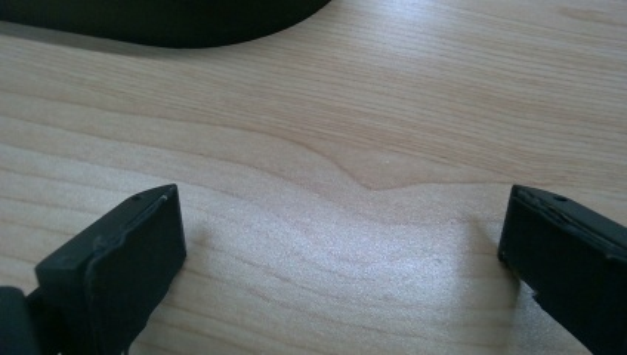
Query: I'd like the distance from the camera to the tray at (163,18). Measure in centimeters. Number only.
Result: 12.1
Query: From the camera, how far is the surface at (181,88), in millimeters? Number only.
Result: 124
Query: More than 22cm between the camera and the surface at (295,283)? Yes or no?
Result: No
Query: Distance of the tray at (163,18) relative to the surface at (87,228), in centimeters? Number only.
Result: 9.2
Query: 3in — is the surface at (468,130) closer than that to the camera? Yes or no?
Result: No
